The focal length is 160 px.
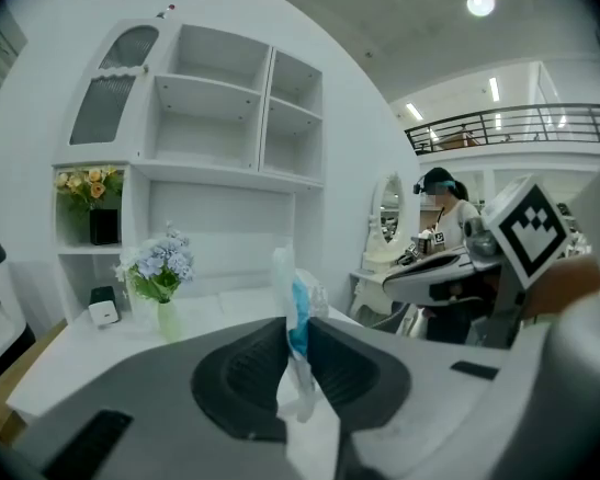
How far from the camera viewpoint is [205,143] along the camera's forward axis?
596 millimetres

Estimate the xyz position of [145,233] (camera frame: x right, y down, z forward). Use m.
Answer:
(-0.580, -0.019, 0.480)

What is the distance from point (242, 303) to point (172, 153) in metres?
0.696

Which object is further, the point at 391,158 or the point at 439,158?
the point at 439,158

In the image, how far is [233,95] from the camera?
1.522 feet

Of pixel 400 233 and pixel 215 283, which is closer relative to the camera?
pixel 215 283

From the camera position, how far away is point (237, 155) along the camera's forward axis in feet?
2.224

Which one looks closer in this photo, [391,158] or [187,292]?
[187,292]

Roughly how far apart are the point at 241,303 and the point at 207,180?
1.700 ft

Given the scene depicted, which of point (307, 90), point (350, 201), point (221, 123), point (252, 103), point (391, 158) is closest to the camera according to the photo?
point (252, 103)

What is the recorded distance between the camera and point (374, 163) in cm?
120.9

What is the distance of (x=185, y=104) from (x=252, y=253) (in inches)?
28.79

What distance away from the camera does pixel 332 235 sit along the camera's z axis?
1.044 meters

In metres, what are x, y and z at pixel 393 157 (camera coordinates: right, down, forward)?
(0.908, -0.796, 1.379)

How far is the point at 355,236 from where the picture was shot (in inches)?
46.23

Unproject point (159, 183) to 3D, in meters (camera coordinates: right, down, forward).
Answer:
(-0.575, -0.230, 0.529)

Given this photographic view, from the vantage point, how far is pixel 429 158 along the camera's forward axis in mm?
3007

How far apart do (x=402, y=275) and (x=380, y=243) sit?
4.086ft

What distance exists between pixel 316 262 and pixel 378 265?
2.146 feet

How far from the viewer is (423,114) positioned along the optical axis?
3.738 meters

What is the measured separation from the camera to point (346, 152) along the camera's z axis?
40.24 inches

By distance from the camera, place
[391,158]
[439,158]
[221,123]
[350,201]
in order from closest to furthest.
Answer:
1. [221,123]
2. [350,201]
3. [391,158]
4. [439,158]

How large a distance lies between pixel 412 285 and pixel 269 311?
0.551 metres
